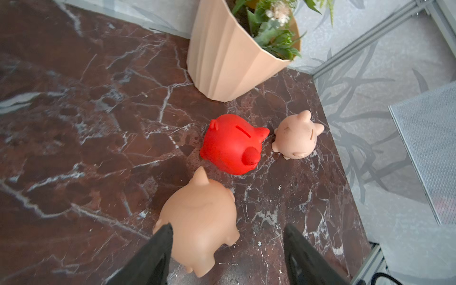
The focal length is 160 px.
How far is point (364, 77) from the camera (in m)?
0.648
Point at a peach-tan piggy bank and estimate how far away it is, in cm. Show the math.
Position in the image: (296, 138)
Endpoints: (281, 122), (313, 150)
Span in the image = √((313 - 281)² + (150 - 122)²) = 43 px
True span ≈ 10.7 cm
Depth = focal length × true span / span in the image = 160 × 10.7 / 43 = 39.8 cm
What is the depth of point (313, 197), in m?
0.502
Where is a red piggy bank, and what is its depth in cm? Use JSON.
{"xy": [231, 144], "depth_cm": 27.3}
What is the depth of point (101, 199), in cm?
23.5
